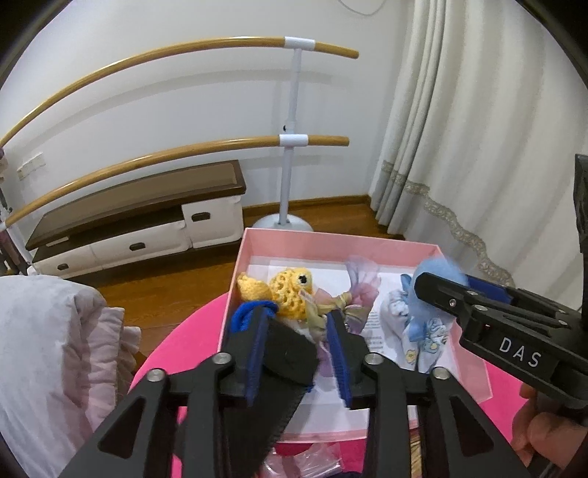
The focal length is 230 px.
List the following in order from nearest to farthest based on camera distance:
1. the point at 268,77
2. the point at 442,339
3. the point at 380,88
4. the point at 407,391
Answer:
the point at 407,391 < the point at 442,339 < the point at 268,77 < the point at 380,88

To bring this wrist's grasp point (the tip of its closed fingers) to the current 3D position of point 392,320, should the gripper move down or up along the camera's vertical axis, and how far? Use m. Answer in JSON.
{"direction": "down", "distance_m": 0.039}

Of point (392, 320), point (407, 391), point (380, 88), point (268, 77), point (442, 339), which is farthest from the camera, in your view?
point (380, 88)

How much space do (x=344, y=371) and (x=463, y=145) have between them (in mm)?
1172

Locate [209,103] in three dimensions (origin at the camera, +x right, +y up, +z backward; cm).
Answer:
(-42.2, 75.7, -89.9)

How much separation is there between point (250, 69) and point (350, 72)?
55.8cm

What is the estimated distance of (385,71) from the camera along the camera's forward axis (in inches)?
38.19

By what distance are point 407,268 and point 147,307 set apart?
1198 mm

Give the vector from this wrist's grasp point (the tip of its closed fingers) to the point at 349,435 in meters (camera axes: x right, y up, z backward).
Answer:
(0.055, -0.145, -0.044)

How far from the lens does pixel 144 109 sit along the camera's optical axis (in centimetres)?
77.5

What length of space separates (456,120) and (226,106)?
3.784ft

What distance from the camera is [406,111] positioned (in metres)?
1.051

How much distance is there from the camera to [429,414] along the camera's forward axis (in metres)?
0.053

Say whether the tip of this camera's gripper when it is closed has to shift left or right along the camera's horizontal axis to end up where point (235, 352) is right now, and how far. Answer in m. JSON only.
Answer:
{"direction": "left", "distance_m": 0.023}

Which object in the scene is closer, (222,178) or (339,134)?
(222,178)

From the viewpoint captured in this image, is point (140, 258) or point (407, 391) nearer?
point (407, 391)

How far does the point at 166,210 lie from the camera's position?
3.294 ft

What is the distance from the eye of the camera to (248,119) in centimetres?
103.2

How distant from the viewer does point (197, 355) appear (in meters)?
0.227

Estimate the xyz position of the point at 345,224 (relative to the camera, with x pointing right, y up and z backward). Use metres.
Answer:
(0.351, 0.219, -1.556)

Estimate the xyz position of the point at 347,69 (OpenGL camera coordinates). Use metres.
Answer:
(0.290, 1.039, -0.937)

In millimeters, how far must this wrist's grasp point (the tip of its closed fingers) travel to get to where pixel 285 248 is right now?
203

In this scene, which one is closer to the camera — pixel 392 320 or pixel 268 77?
pixel 392 320

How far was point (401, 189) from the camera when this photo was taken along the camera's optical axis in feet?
4.171

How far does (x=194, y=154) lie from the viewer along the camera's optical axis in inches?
31.99

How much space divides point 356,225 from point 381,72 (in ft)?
3.482

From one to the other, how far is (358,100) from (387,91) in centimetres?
23.0
